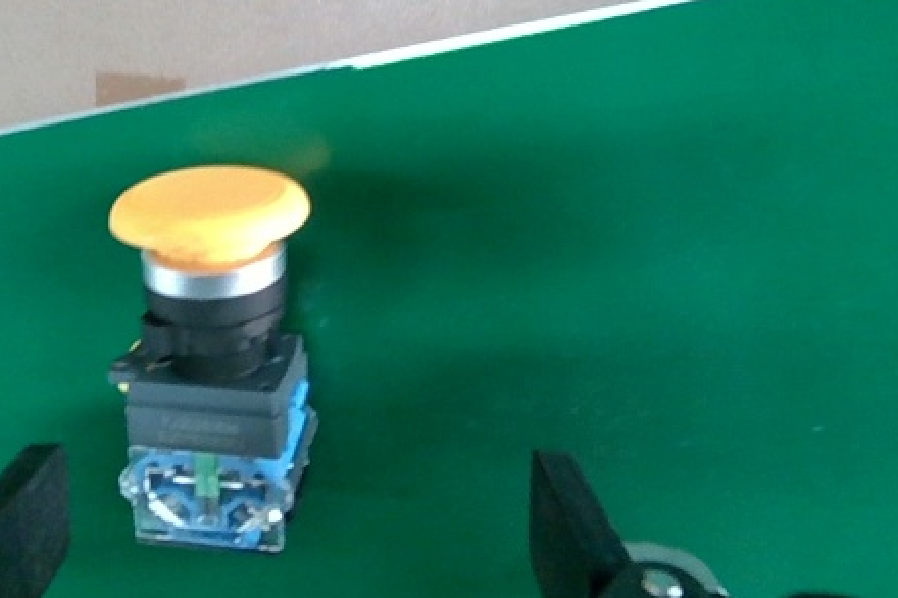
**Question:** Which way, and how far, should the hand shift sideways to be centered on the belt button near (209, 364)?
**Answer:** 1.9 cm to the left, more or less.

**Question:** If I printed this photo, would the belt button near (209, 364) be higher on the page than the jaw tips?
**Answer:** Yes.

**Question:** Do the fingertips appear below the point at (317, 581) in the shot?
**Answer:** No.

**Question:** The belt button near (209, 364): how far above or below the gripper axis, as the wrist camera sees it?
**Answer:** Shift 2.4 cm up to line up.

